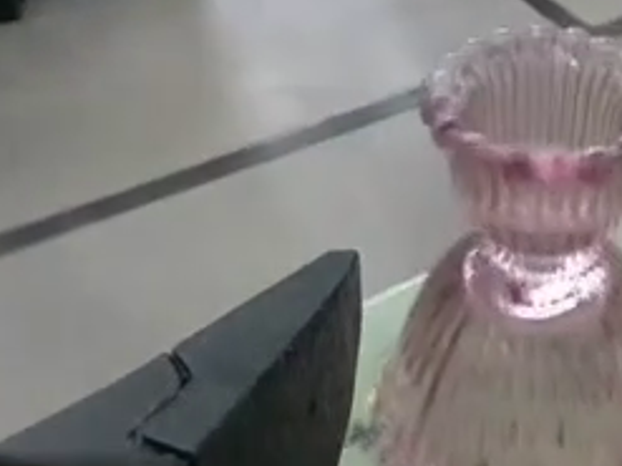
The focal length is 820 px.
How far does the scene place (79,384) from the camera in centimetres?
165.5

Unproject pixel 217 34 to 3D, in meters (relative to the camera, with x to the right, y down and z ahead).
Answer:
(-0.272, -0.605, 2.531)

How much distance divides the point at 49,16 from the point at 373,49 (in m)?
1.118

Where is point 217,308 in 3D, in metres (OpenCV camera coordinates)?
(-0.176, 0.148, 1.727)

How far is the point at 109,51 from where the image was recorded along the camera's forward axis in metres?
2.553

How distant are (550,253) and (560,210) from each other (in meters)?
0.012

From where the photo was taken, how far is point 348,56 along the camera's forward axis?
232.6 cm

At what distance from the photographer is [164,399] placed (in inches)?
2.84

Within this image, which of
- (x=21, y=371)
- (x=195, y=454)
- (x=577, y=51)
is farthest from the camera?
(x=21, y=371)

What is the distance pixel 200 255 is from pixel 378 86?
0.692m

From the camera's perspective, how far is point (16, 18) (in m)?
2.824

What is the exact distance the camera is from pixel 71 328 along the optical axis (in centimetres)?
176.3

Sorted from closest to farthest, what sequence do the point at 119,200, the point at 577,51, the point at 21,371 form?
the point at 577,51, the point at 21,371, the point at 119,200

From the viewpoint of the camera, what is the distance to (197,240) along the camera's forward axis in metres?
1.896

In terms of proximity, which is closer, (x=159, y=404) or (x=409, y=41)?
(x=159, y=404)

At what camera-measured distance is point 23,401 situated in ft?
5.421

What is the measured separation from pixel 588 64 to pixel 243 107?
7.044ft

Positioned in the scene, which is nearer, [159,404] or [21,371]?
[159,404]

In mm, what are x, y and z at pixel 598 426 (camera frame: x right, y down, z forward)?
(51, 35, 142)

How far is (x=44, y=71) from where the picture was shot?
2.529m

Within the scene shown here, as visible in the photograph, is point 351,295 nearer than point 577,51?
Yes

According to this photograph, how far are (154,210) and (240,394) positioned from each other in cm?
195.6

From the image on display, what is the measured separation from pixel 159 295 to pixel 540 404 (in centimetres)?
168.3
